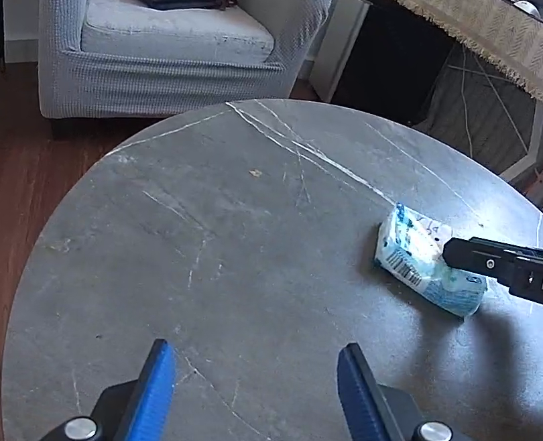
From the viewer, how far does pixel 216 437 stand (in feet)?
0.461

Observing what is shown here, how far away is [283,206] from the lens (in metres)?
0.251

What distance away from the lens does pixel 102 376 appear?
14.4cm

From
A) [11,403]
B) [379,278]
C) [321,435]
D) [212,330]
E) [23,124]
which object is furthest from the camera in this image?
[23,124]

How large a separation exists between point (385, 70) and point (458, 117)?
0.359 metres

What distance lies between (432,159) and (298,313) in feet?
0.810

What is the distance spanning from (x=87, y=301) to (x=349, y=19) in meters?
1.525

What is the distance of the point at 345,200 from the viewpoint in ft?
0.903

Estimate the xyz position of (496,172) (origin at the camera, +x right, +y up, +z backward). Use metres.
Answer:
(0.847, 0.191, -1.383)

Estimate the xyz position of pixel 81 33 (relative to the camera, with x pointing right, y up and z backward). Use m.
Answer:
(-0.421, 0.429, -0.791)

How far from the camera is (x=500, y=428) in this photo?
0.175 m

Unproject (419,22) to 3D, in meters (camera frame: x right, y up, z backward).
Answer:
(0.575, 0.770, -1.389)

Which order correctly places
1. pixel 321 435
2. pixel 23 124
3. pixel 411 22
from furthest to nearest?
1. pixel 411 22
2. pixel 23 124
3. pixel 321 435

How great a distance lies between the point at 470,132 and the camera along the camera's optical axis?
4.911 feet

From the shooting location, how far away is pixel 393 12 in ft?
4.410

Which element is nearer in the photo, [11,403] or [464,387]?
[11,403]

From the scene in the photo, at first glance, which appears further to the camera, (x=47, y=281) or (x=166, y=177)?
(x=166, y=177)

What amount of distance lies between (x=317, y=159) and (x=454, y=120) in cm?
151.0

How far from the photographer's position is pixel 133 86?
92.6 cm

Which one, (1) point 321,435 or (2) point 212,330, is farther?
(2) point 212,330

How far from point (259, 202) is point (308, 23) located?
0.858 meters

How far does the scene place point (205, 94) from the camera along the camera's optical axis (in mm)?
1016

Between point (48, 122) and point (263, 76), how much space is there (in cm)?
64.1
